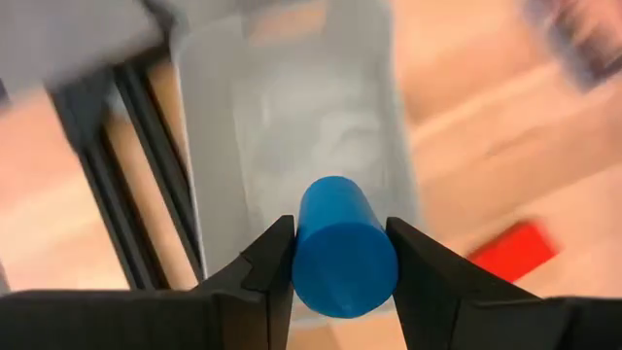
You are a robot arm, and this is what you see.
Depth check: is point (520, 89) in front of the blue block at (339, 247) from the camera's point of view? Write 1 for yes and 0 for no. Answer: 0
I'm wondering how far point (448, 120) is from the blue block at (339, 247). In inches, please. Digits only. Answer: 8.5
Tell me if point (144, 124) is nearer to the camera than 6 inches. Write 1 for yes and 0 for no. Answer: 0
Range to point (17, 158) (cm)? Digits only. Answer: 28.8
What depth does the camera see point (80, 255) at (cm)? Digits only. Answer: 27.3
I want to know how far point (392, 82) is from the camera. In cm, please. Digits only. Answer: 26.6
